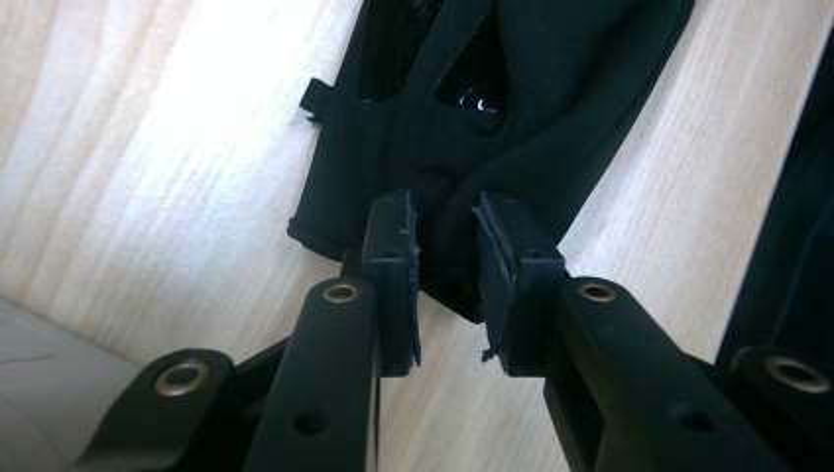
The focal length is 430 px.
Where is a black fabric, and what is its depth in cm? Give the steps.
Location: (520, 140)
Opposite edges: (347, 57), (603, 170)
Size in pixels = √((603 - 347)² + (170 - 57)²) = 280 px
Real size ≈ 8.3 cm
Distance = focal length · real size / size in pixels = 430 · 8.3 / 280 = 12.7 cm
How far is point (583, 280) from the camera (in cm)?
7.8
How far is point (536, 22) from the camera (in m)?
0.124
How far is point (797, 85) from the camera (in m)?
0.157
